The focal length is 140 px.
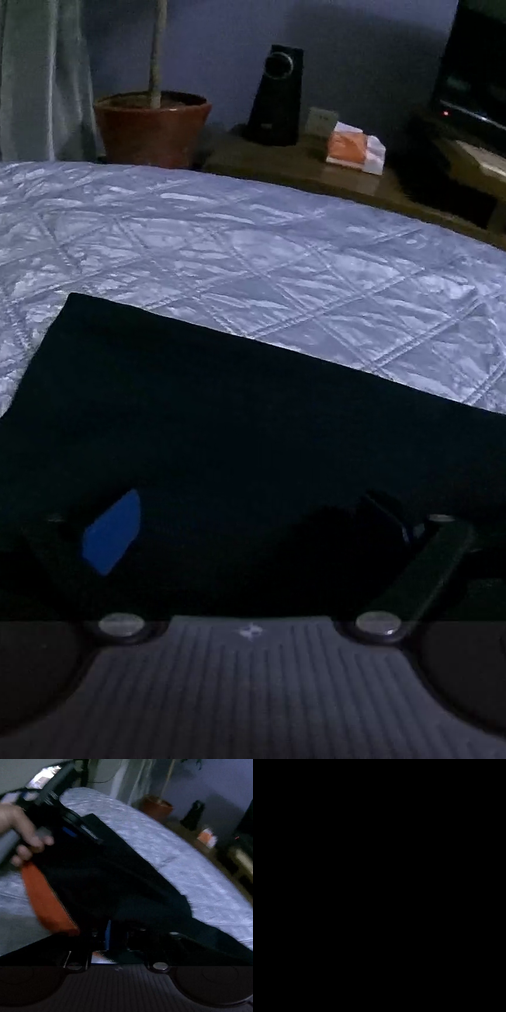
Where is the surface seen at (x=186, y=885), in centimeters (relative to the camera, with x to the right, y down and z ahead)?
(14.7, -0.1, 33.6)

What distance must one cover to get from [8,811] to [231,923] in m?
0.513

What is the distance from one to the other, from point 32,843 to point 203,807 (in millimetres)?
1087

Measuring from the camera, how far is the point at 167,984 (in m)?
0.043

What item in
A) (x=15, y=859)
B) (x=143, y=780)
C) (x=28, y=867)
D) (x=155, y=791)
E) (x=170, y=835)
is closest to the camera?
(x=15, y=859)

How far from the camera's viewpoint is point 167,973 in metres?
0.051

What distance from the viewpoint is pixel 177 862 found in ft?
1.271

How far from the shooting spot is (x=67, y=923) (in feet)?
0.623

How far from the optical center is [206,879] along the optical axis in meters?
0.381

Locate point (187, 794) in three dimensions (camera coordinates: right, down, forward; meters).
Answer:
(0.522, -0.773, 0.972)

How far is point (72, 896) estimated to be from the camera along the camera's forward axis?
0.214 m

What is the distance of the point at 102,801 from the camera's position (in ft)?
1.781

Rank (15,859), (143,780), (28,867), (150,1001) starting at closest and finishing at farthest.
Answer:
1. (150,1001)
2. (15,859)
3. (28,867)
4. (143,780)

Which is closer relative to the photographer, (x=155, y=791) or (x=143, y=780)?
(x=143, y=780)

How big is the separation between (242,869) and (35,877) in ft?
3.147

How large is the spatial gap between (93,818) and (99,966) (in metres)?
0.431

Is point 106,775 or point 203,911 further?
point 106,775

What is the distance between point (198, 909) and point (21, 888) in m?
0.364

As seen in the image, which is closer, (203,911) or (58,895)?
(58,895)

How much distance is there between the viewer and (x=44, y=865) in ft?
0.754

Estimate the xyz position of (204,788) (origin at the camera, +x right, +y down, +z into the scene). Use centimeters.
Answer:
(64.2, -79.1, 85.1)

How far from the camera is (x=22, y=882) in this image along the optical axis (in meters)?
0.213
